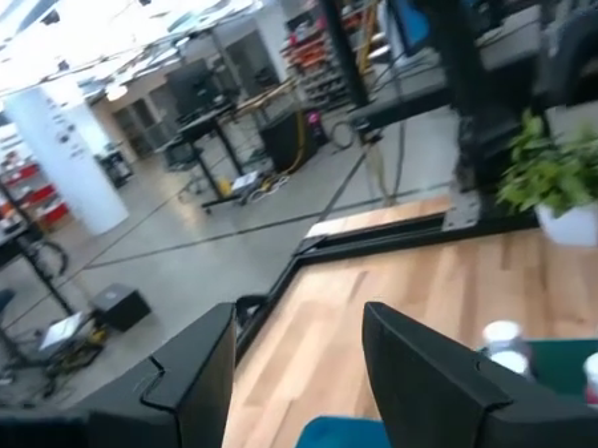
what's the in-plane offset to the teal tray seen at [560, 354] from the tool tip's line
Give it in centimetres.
right 24.6 cm; down 16.0 cm
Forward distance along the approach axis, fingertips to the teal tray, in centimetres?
21.7 cm
